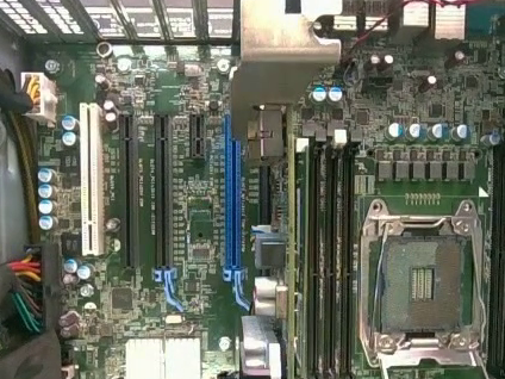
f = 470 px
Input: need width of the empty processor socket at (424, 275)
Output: ~4.9 cm
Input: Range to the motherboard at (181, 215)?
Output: ~28.0 cm
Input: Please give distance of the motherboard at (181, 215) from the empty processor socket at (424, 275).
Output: ~15.3 cm
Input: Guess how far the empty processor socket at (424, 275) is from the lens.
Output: ~28.7 cm
